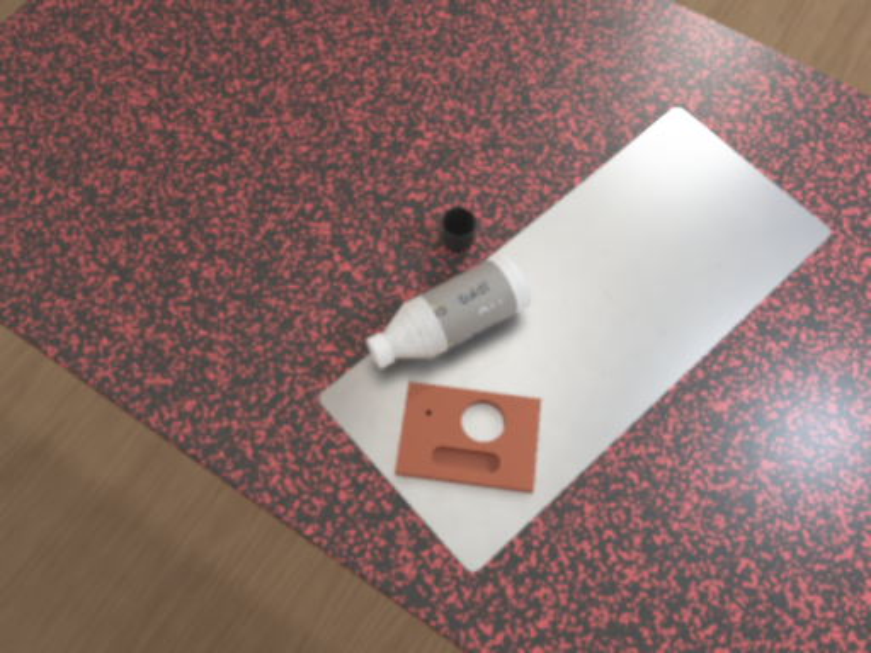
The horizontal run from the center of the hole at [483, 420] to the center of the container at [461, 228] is 20cm.
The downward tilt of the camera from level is 66 deg.
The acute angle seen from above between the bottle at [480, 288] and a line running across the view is 30 deg.
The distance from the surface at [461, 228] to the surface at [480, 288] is 11cm.
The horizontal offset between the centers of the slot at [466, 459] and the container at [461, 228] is 23cm.
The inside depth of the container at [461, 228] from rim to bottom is 3cm.
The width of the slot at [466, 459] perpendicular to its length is 2cm.
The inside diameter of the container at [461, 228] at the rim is 3cm.
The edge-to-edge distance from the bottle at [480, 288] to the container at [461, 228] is 3cm.
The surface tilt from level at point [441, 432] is 0 deg.
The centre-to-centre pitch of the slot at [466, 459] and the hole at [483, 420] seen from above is 4cm.
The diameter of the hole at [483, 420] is 4cm.
